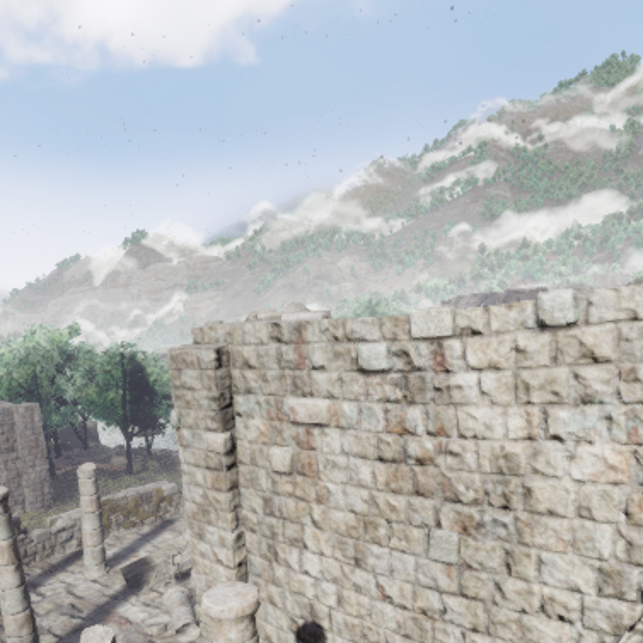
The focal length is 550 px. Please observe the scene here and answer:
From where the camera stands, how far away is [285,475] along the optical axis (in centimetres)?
860

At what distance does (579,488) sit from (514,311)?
2047 mm

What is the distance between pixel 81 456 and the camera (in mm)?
46935

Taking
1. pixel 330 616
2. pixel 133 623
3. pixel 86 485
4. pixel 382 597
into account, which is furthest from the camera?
pixel 86 485

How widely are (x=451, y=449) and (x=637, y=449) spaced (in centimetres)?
196

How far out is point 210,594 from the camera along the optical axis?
5379 mm

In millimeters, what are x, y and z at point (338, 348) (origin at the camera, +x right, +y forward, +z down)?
(208, 7954, 454)

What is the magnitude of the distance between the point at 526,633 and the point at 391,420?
9.82 ft

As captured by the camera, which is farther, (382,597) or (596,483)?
(382,597)

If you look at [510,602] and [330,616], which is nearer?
[510,602]

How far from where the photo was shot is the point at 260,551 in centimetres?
906

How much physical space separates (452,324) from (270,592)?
567cm

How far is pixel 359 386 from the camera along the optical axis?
7760 millimetres

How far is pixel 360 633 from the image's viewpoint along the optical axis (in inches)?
307

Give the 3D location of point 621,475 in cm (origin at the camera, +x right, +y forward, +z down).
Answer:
(302, 581, 162)

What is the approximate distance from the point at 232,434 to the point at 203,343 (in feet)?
5.59

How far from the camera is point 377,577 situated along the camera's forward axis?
7.60m

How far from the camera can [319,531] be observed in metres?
8.21

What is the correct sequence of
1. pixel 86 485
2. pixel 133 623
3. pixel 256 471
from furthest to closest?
pixel 86 485
pixel 133 623
pixel 256 471

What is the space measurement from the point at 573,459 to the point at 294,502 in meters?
4.21

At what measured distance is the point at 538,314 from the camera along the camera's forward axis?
6260mm

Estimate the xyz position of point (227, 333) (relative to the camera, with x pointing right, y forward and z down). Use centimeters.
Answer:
(-163, 924, 26)

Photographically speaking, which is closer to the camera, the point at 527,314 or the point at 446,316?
the point at 527,314
